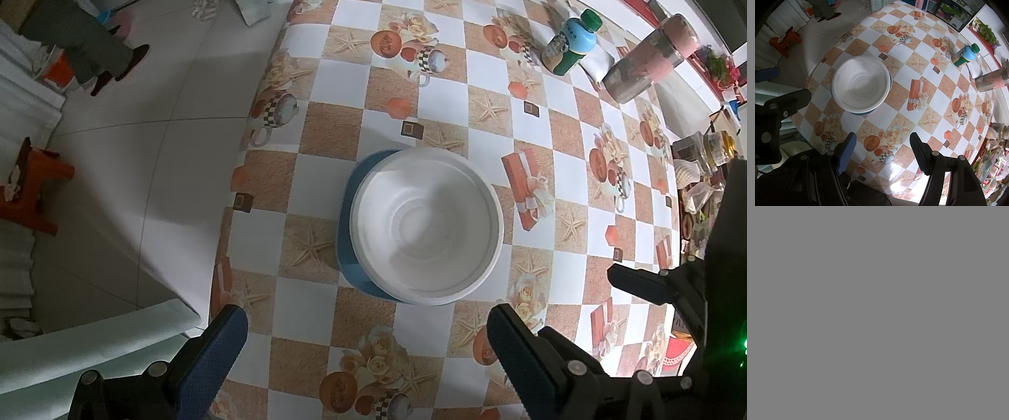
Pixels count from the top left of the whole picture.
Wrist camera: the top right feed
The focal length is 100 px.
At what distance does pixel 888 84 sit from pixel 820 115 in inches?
8.90

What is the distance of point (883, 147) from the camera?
259 mm

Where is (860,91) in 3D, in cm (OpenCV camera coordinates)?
(-5.8, -4.4, 24.1)

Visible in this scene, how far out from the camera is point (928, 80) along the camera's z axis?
265 millimetres

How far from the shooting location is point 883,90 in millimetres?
206

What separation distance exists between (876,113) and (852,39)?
0.262 meters

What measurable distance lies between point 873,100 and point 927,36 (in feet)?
1.072

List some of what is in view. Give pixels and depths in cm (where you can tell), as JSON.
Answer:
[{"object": "folded white cloth", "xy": [975, 70]}, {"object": "blue plate", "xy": [859, 114], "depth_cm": 21.5}]

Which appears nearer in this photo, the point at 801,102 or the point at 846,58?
the point at 801,102

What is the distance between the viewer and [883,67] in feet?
0.660

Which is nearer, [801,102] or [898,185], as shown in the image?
[801,102]

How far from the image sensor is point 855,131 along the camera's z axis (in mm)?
260

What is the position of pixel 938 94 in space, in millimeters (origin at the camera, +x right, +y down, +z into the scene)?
(167, -42, 263)

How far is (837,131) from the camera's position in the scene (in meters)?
0.260

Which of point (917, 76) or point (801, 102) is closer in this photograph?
point (801, 102)

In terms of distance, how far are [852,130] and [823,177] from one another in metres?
0.218

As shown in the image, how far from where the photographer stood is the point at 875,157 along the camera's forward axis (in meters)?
0.258

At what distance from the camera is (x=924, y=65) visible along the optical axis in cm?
26.7
